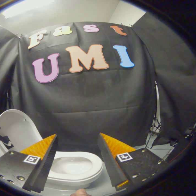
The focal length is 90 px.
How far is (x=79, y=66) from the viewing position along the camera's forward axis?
0.748 metres

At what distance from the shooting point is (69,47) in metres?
0.745

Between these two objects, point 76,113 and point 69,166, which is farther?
point 76,113

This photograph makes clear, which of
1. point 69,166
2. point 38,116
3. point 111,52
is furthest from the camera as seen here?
point 111,52

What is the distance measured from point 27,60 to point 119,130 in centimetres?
128.0

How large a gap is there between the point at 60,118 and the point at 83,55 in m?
0.703

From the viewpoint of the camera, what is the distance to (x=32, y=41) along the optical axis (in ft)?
2.303

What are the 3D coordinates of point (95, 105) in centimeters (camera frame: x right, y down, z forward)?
(-2.2, 7.3, 73.7)

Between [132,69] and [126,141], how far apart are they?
793mm

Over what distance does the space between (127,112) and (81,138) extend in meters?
0.487

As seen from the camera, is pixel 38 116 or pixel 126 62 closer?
pixel 38 116

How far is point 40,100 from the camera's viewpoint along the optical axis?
2.314ft

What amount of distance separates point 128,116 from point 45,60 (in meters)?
1.018

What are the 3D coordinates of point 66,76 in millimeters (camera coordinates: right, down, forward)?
(-275, -226, 741)

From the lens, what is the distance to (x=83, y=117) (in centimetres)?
72.0

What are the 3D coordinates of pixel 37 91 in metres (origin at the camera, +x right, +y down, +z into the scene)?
(-0.570, -0.075, 0.709)

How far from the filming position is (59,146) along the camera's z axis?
0.690 meters

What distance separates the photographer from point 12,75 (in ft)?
1.940

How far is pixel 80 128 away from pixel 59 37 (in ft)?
3.770

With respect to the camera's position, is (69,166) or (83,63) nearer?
(69,166)

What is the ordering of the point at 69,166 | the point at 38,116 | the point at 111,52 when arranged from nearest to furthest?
1. the point at 69,166
2. the point at 38,116
3. the point at 111,52

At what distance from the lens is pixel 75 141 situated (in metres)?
0.703

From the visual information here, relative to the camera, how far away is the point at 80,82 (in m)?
0.747
